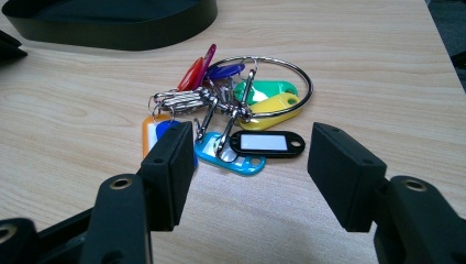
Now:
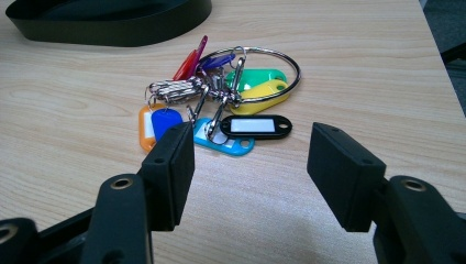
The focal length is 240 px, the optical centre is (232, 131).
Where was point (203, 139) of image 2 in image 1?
[211, 155]
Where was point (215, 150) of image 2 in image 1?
[224, 167]
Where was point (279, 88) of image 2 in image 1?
[290, 102]
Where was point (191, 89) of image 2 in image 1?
[199, 101]
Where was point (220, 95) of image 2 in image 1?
[229, 108]
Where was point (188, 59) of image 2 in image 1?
[194, 68]
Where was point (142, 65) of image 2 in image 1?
[145, 71]
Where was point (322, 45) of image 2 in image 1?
[333, 57]
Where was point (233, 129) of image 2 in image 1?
[243, 146]
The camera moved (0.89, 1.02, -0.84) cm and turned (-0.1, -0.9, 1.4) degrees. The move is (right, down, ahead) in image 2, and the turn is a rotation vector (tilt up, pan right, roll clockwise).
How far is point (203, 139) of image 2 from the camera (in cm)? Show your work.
Match in image 1: (211, 155)
Lens distortion: small
With the camera's turn undone = (211, 155) rotated by (0.1, 0.9, -1.4) degrees = (215, 155)
Disparity in y = 155 - 139 = 16 px
Pixels from centre = 155 - 131 = 24 px
Depth = (focal length * move down - pixels from centre * move ahead) / disparity = (240 * 1.02 - 24 * (-0.84)) / 16 = (244.8 - (-20.16)) / 16 = 264.96 / 16 = 16.6 cm
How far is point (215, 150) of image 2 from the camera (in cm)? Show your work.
Match in image 1: (224, 167)
Lens distortion: small
With the camera's turn undone = (224, 167) rotated by (0.1, 0.9, -1.4) degrees = (229, 167)
Disparity in y = 167 - 150 = 17 px
Pixels from centre = 167 - 131 = 36 px
Depth = (focal length * move down - pixels from centre * move ahead) / disparity = (240 * 1.02 - 36 * (-0.84)) / 17 = (244.8 - (-30.24)) / 17 = 275.04 / 17 = 16.2 cm
